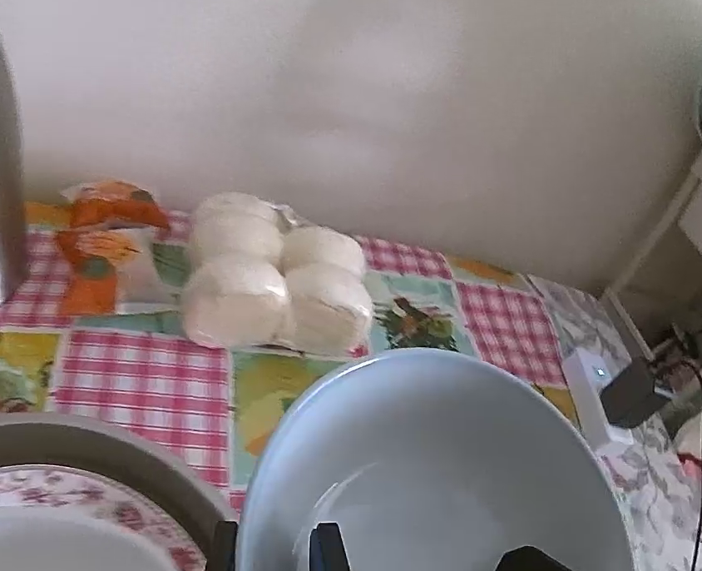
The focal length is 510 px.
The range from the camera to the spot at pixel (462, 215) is 625mm.
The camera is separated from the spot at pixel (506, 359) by 504mm.
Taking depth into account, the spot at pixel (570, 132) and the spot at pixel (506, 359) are 297mm apart.
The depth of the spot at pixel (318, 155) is 537mm.
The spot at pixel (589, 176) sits 617mm from the camera.
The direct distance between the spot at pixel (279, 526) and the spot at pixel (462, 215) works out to 559mm.
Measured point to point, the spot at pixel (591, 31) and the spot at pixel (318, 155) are 352mm apart.
